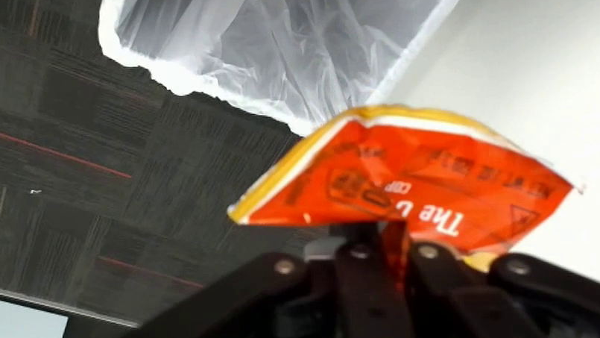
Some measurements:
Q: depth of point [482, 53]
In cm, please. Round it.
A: Estimated at 99 centimeters.
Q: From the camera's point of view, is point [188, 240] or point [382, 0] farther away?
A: point [188, 240]
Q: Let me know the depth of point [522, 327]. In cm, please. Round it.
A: The camera is 10 centimeters from point [522, 327].
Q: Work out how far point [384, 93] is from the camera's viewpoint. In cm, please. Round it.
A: 73 centimeters, roughly.
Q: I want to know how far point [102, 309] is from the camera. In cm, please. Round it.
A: It's about 229 centimeters away.
